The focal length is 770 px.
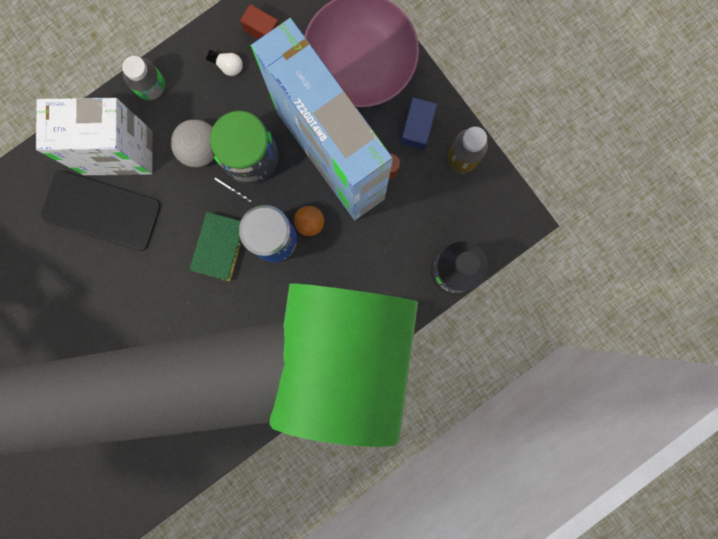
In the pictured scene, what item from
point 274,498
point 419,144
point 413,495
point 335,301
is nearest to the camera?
point 335,301

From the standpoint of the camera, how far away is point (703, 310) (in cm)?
171.7

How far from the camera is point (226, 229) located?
1.097 metres

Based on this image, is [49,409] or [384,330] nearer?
[384,330]

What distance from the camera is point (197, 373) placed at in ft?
1.565

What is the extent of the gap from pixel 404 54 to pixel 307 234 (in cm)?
29.9

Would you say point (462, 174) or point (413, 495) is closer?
point (462, 174)

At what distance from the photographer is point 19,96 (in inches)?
68.92

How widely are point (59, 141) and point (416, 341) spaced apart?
0.959 meters

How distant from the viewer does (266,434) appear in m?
1.103

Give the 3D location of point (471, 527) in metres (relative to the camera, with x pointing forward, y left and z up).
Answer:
(1.030, -0.150, -0.343)

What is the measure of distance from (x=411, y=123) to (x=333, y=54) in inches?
6.36

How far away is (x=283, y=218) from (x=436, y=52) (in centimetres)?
91.0

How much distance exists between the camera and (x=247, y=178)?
3.526ft

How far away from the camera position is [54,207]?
1117mm

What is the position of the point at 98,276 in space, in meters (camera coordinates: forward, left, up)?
(1.118, 0.377, -0.010)

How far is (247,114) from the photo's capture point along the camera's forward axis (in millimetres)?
1016
